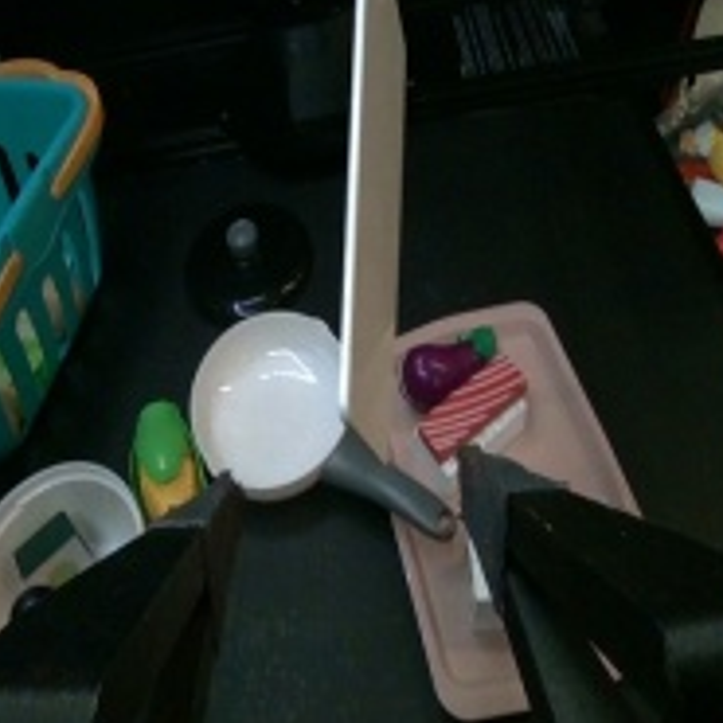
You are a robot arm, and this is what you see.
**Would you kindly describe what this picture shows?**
A gripper reaches over a dark surface holding a white pan with a grey handle, a pink tray with a toy eggplant and a red-and-white striped item, a toy corn cob, a white bowl and a teal basket.

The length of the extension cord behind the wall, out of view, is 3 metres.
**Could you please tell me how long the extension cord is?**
3 metres

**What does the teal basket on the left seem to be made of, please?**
It seems to be made of plastic.

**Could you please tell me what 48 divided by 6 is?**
48 divided by 6 is 8.

**is point (263, 424) closer than 0.2 m to the camera
(yes/no)**
No.

**If I'm looking through this camera, how far away is the spot at (267, 400)? [metres] Number only.**
0.467

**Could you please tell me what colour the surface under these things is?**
Black or very dark

